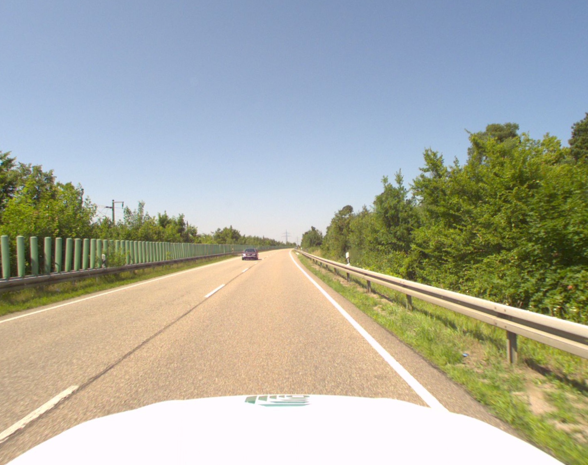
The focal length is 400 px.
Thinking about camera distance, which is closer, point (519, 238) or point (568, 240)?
point (568, 240)

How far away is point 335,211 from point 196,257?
64.0ft

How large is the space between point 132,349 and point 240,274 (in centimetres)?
1572

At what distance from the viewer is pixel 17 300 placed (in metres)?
10.5

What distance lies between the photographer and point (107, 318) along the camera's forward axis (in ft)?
27.2

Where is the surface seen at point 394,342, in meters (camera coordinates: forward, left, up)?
(6.28, -1.55, -1.70)

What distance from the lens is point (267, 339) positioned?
648 cm

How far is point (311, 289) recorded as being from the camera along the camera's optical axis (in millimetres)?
13892

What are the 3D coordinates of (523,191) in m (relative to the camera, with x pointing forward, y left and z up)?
(10.95, -6.03, 1.05)

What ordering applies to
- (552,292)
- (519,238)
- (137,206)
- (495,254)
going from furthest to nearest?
(137,206), (495,254), (519,238), (552,292)

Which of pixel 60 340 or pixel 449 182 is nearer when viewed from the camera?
pixel 60 340

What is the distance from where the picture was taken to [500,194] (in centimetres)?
1206

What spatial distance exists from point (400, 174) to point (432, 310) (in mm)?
13467

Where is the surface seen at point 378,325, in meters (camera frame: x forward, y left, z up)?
(7.59, -1.58, -1.73)

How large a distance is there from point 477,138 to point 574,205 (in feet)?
17.6

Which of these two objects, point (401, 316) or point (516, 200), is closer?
point (401, 316)

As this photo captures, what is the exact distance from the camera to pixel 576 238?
9.69 m

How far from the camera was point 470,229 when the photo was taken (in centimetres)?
1323

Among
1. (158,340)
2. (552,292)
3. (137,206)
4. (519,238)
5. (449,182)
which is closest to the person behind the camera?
(158,340)

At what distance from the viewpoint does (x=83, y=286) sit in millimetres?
14421

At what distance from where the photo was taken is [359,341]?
20.8ft

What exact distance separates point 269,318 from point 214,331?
1482 millimetres

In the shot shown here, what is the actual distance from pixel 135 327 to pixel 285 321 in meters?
2.92
